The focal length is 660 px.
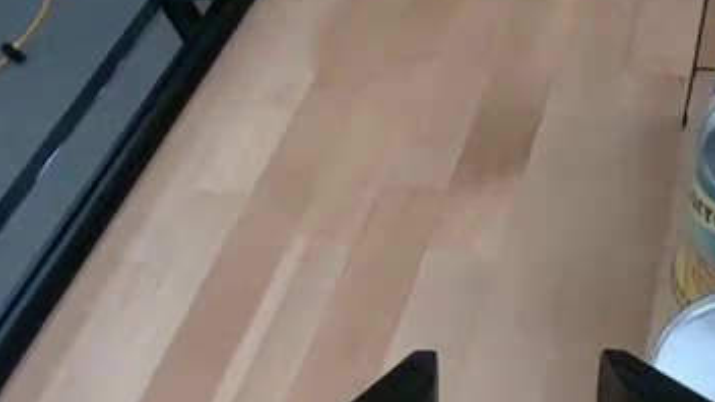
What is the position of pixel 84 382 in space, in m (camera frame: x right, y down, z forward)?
(-0.171, 0.116, 0.434)

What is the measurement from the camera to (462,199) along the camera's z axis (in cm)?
43.5

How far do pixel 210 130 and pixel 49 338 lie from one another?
192 millimetres

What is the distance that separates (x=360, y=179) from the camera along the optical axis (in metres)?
0.472

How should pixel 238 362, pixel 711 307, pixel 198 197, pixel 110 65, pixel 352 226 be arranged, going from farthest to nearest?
1. pixel 110 65
2. pixel 198 197
3. pixel 352 226
4. pixel 238 362
5. pixel 711 307

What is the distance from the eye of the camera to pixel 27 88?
242.5cm

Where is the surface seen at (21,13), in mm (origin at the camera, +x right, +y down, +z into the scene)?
(-1247, -698, 2746)

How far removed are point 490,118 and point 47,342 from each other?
33.8 centimetres

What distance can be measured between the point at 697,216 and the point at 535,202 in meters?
0.171

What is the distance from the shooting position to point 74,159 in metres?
2.155

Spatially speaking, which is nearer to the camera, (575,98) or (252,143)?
(575,98)

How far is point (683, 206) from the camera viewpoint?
380 mm

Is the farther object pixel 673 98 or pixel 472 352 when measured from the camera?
pixel 673 98

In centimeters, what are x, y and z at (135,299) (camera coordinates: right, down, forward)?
(-14.8, 6.7, 46.4)

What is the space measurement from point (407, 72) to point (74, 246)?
0.275m

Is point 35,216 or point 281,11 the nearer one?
point 281,11

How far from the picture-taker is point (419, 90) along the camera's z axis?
511mm

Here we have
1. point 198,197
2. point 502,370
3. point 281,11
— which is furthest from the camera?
point 281,11

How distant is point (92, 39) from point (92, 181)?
2.174 metres

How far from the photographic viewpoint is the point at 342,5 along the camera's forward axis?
603 millimetres

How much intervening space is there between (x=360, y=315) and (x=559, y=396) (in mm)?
131

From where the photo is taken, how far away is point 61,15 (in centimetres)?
266.3

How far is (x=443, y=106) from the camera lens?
0.493 m
